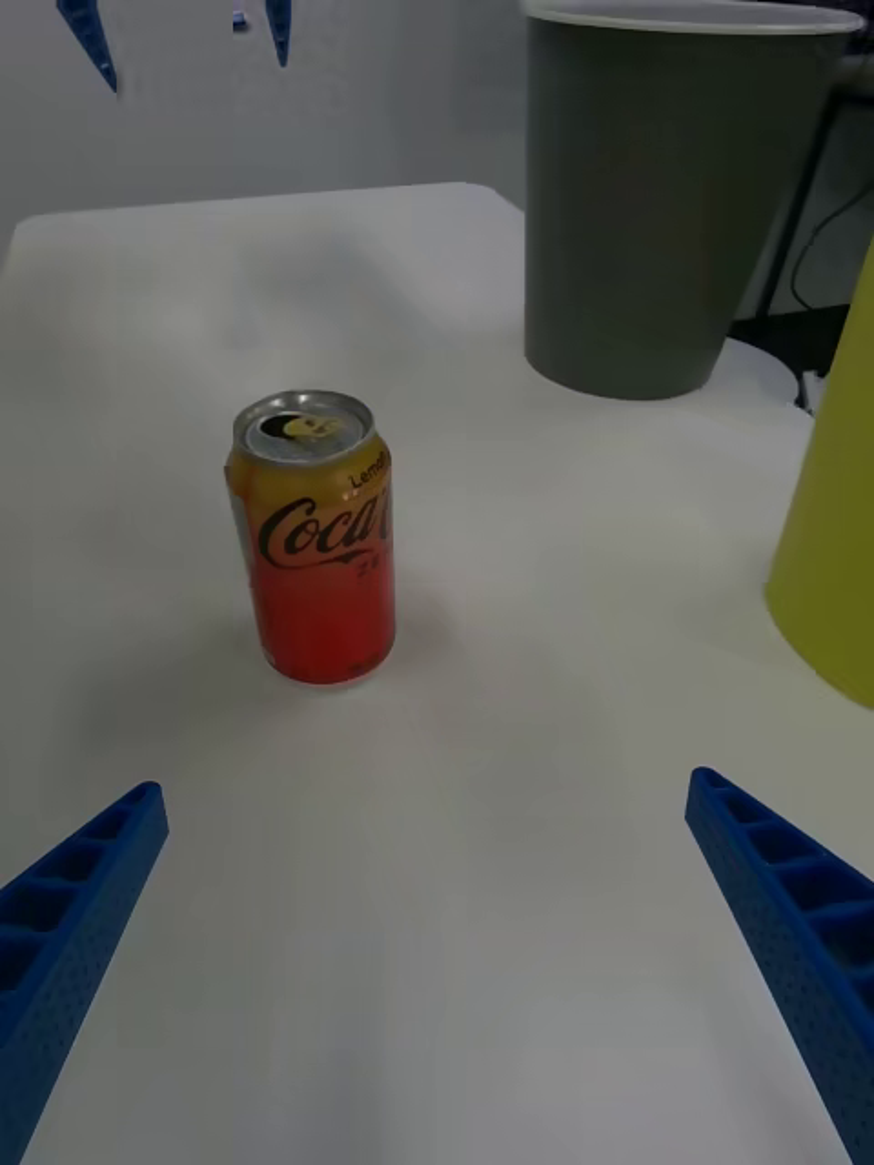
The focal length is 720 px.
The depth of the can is 269 millimeters.
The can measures 60 millimeters across.
